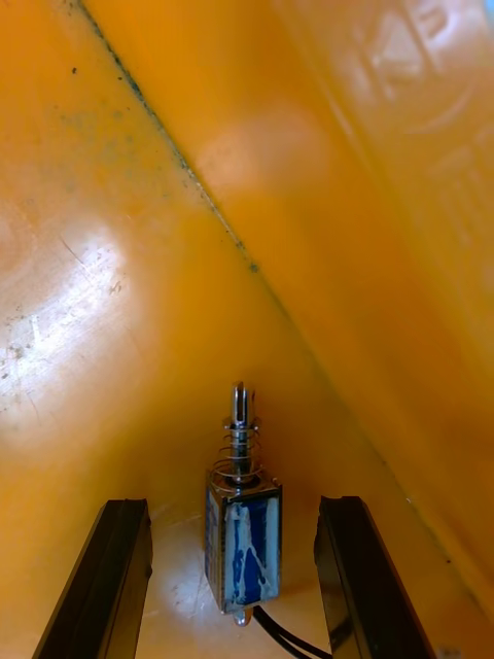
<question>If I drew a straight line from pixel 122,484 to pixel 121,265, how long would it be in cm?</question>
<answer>Around 5.6 cm.</answer>
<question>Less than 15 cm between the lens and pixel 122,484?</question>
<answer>Yes.</answer>
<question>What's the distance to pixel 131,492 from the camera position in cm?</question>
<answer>About 10.5 cm from the camera.</answer>
